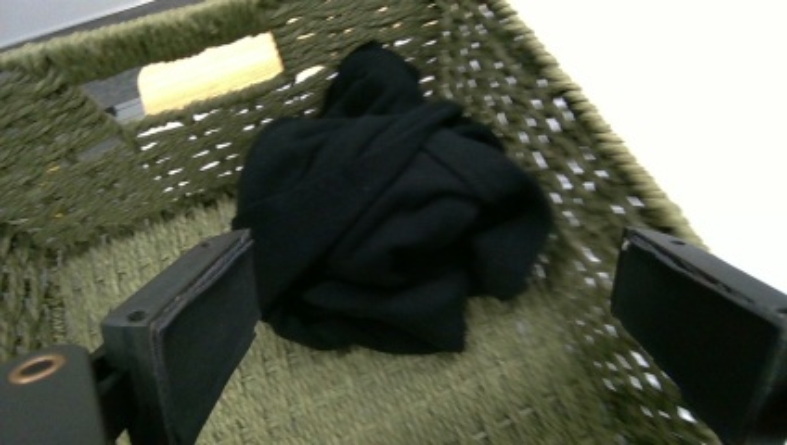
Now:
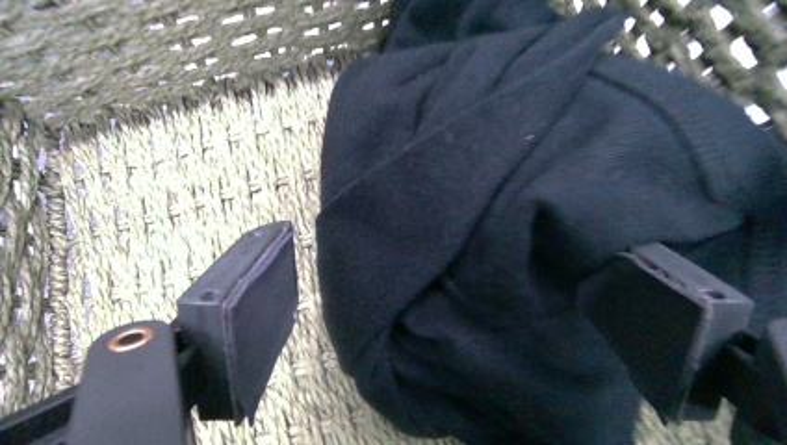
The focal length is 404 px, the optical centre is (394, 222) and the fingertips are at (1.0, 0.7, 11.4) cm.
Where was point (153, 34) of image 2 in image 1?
[139, 172]
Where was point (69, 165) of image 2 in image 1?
[67, 278]
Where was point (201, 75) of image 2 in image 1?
[176, 194]
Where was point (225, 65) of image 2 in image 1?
[195, 185]
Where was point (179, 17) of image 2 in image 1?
[158, 159]
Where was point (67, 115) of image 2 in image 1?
[66, 238]
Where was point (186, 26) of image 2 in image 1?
[164, 164]
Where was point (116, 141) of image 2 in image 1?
[107, 253]
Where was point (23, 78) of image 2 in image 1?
[35, 216]
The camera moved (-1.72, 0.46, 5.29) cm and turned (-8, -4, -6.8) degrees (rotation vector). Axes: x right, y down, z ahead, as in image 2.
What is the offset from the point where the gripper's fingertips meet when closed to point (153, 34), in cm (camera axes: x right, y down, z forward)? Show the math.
In image 1: (139, 172)
Lens distortion: small
With the camera's turn undone = (139, 172) rotated by (8, 4, 6.8) degrees = (180, 88)
Shift in y = 88 - 34 = 54 px
Pixels from centre = 88 - 222 = -134 px
Depth = (focal length * move down - pixels from centre * move ahead) / shift = (404 * 0.46 - (-134) * 5.29) / 54 = (185.84 - (-708.86)) / 54 = 894.7 / 54 = 16.6 cm
Right of the camera = (x - centre x) * depth / focal length = (153 - 394) * 16.6 / 404 = -9.9 cm
Down from the camera = (y - centre y) * depth / focal length = (34 - 222) * 16.6 / 404 = -7.7 cm
Offset = (right, down, depth) - fingertips = (-9.9, -7.7, 16.6) - (1.0, 0.7, 11.4) = (-10.9, -8.4, 5.2) cm
Between the fingers? no
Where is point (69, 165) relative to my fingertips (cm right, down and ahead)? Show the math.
In image 1: (67, 278)
Lens distortion: small
With the camera's turn undone = (67, 278) rotated by (8, 4, 6.8) degrees = (111, 185)
Shift in x = 111 - 69 = 42 px
Pixels from centre = 111 - 394 = -283 px
Depth = (focal length * move right - pixels from centre * move ahead) / shift = (404 * (-1.72) - (-283) * 5.29) / 42 = (-694.88 - (-1497.07)) / 42 = 802.19 / 42 = 19.1 cm
Right of the camera: about -15.5 cm
Down from the camera: about -2.7 cm
Offset = (right, down, depth) - fingertips = (-15.5, -2.7, 19.1) - (1.0, 0.7, 11.4) = (-16.5, -3.4, 7.7) cm
Between the fingers? no
